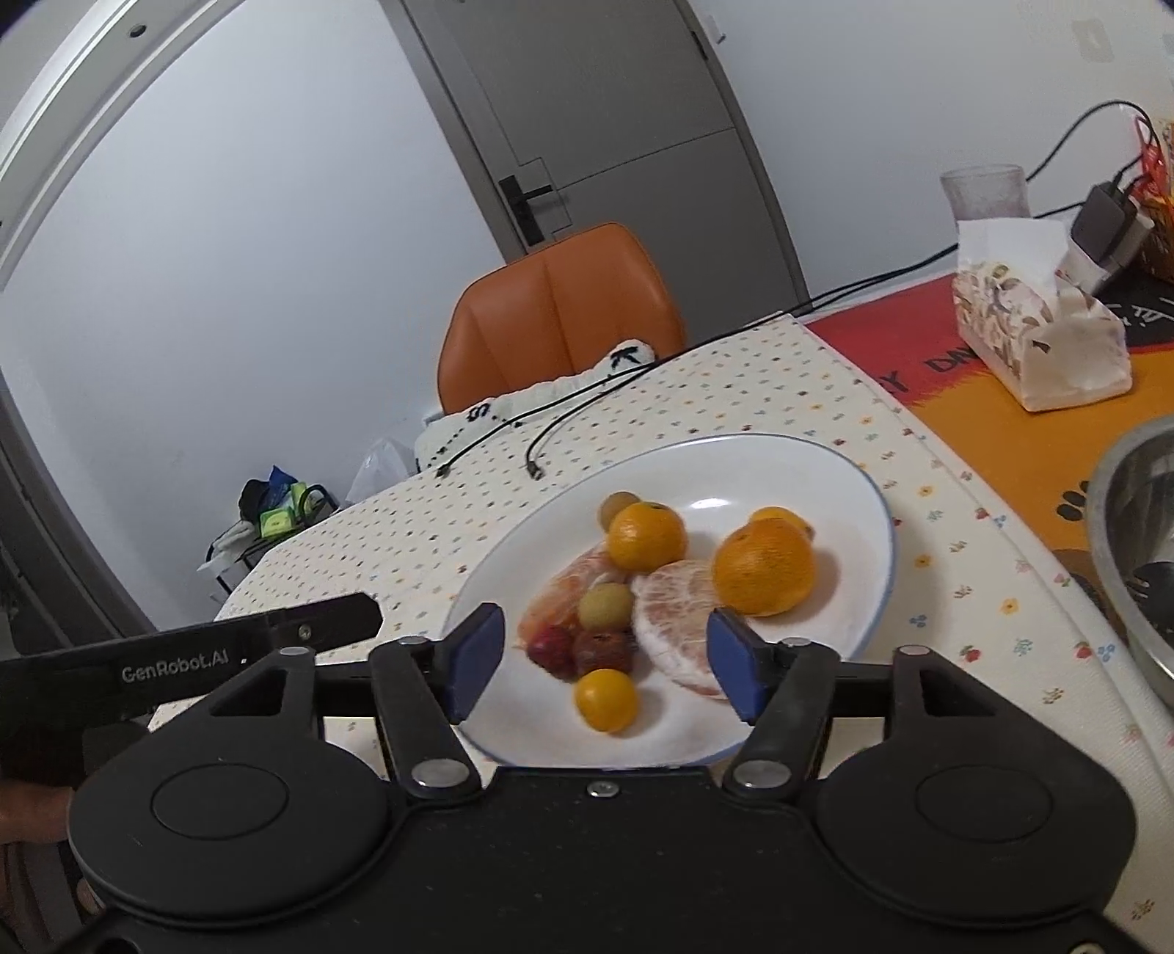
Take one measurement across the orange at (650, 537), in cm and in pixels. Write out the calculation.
Physical size ~ 3.8 cm
Edge pixels: (607, 537), (687, 537)
Apparent size = 687 - 607 = 80 px
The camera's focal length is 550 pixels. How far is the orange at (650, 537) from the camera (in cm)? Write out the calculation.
Distance from the camera = focal length * physical size / apparent size = 550 * 3.8 / 80 = 26.1 cm
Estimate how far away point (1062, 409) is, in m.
0.237
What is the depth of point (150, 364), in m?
1.605
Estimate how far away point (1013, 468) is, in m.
0.226
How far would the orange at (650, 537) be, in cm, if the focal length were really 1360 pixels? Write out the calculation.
Distance from the camera = focal length * physical size / apparent size = 1360 * 3.8 / 80 = 64.6 cm
